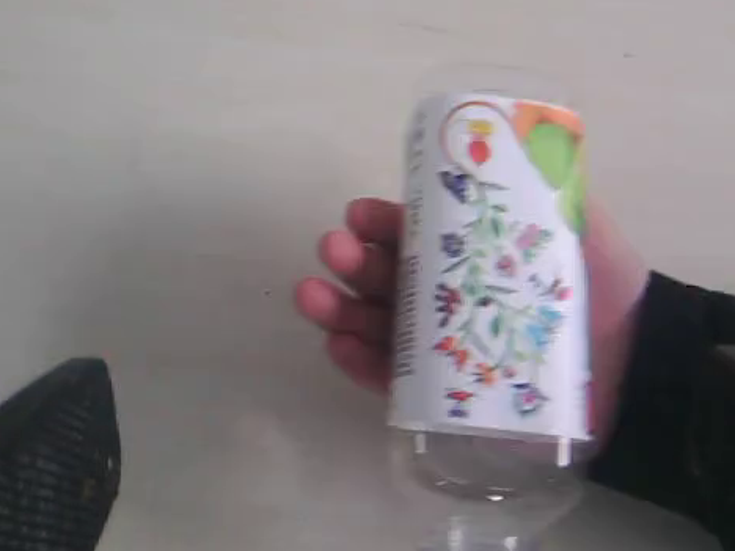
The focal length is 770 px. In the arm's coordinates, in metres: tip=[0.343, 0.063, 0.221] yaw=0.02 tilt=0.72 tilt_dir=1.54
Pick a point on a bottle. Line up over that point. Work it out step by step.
Bottle: at (495, 280)
Going straight down, the gripper lands at: (359, 459)
Gap right in the picture ~ 0.032 m
Gap up in the picture ~ 0.043 m
Picture right, in the arm's axes = (cos(yaw), sin(yaw)) = (cos(0.02), sin(0.02)) = (1.000, 0.020)
Picture up, in the arm's axes = (-sin(yaw), cos(yaw)) = (-0.020, 1.000)
Move = gap right * picture right + gap up * picture up = 0.032 * (1.000, 0.020) + 0.043 * (-0.020, 1.000) = (0.031, 0.044) m
Goal = tip + move = (0.343, 0.063) + (0.031, 0.044) = (0.374, 0.107) m
Distance to move = sqrt(0.031**2 + 0.044**2) = 0.054 m
Lined up before the move (within 0.02 m)? 0.054 >= 0.02, so no
